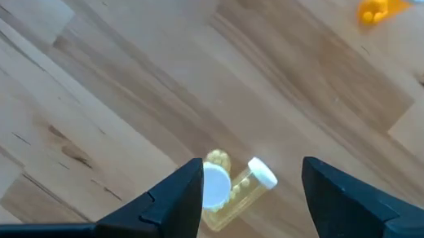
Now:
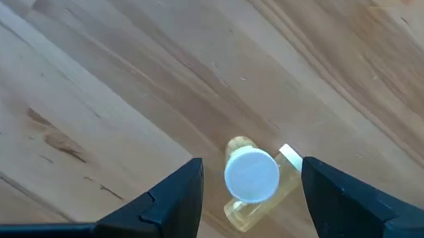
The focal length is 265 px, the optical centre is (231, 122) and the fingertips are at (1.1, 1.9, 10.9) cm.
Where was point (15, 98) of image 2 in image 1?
[38, 116]
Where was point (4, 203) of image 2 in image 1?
[32, 200]
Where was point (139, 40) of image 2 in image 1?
[134, 71]
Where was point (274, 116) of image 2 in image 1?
[246, 133]
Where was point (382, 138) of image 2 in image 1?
[344, 152]
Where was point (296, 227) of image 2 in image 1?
[265, 228]
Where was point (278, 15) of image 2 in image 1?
[250, 48]
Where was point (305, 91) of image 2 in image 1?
[273, 111]
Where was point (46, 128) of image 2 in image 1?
[63, 141]
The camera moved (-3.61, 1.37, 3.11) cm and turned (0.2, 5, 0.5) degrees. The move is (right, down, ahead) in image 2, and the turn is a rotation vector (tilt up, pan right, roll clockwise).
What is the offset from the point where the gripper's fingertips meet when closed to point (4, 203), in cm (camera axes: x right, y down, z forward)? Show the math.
Match in image 1: (32, 200)
Lens distortion: small, but the parallax is too slight for a reliable depth
Depth ≈ 18.0 cm
Right of the camera ≈ -15.7 cm
Down from the camera ≈ 5.6 cm
Offset = (right, down, depth) − fingertips = (-15.7, 5.6, 18.0) − (1.1, 1.9, 10.9) = (-16.8, 3.7, 7.1) cm
Between the fingers? no
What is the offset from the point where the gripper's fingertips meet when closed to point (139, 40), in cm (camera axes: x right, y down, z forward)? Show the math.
Match in image 1: (134, 71)
Lens distortion: small
With the camera's turn undone = (134, 71) rotated by (-0.2, -5, -0.5) degrees = (106, 71)
Parallax in x = 106 − 139 = -33 px
Pixels from centre = 106 − 231 = -125 px
Depth = (focal length × move right − pixels from centre × move ahead) ÷ parallax = (265 × (-3.61) − (-125) × 3.11) ÷ (-33) = (-956.65 − (-388.75)) ÷ (-33) = -567.9 ÷ (-33) = 17.2 cm
Right of the camera ≈ -6.1 cm
Down from the camera ≈ -5.4 cm
Offset = (right, down, depth) − fingertips = (-6.1, -5.4, 17.2) − (1.1, 1.9, 10.9) = (-7.2, -7.3, 6.3) cm
Between the fingers? no
